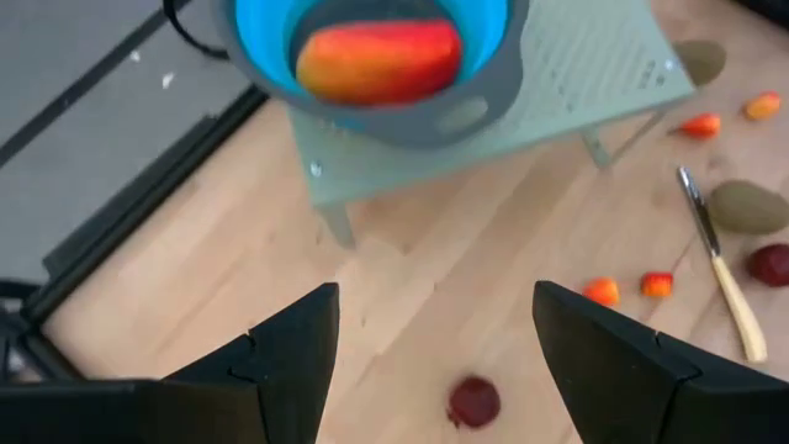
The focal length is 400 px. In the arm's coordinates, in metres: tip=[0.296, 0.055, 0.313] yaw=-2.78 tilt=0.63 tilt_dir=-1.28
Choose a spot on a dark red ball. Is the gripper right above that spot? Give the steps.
Dark red ball: pixel (475, 401)
Spot straight below the gripper: (393, 329)
Offset right in the picture ≈ 0.074 m
Offset up in the picture ≈ -0.067 m
Picture right, in the arm's axes = (cos(yaw), sin(yaw)) = (cos(-2.78), sin(-2.78)) = (-0.935, -0.354)
Picture up, in the arm's axes = (-sin(yaw), cos(yaw)) = (0.354, -0.935)
Move = offset right × picture right + offset up × picture up = 0.074 × (-0.935, -0.354) + (-0.067) × (0.354, -0.935) = (-0.093, 0.036) m
Target = tip + move = (0.296, 0.055) + (-0.093, 0.036) = (0.203, 0.091) m
Length of the move = √((-0.093)² + 0.036²) = 0.100 m
Lined up (within 0.02 m)? 0.100 ≥ 0.02, so no
